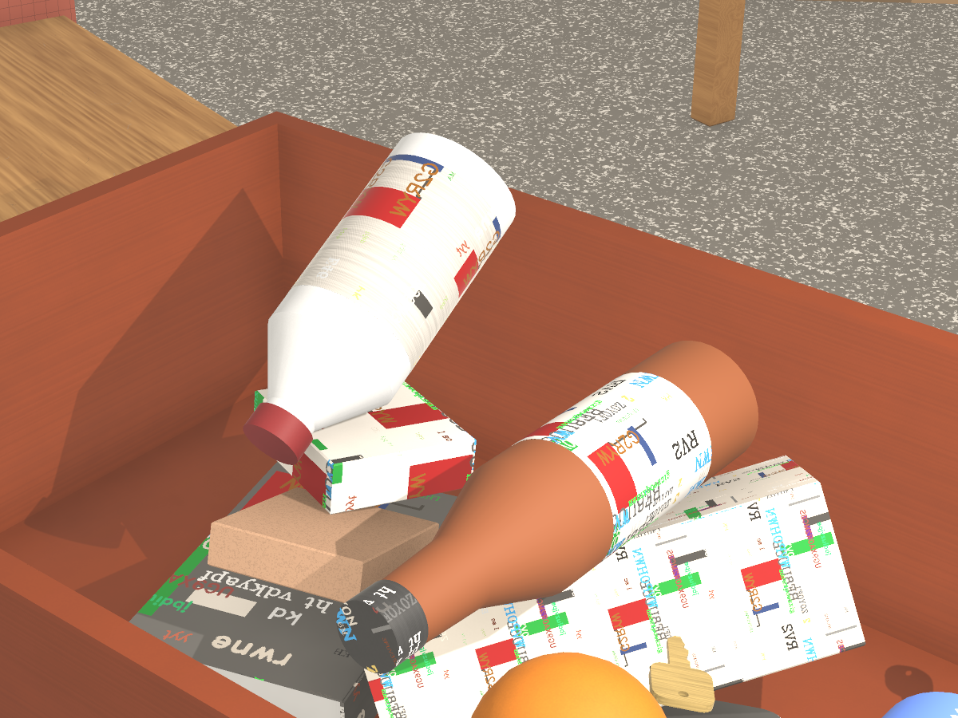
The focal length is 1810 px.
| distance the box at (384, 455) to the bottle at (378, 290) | 8 cm. |
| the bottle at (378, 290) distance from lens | 84 cm. |
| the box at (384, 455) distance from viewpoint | 84 cm. |
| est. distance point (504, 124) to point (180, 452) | 223 cm. |
